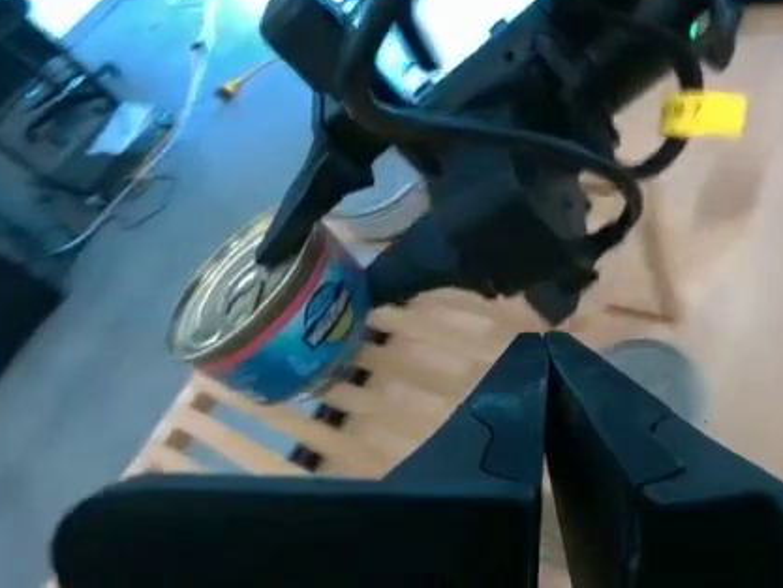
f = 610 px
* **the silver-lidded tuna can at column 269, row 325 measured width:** 7.9 centimeters
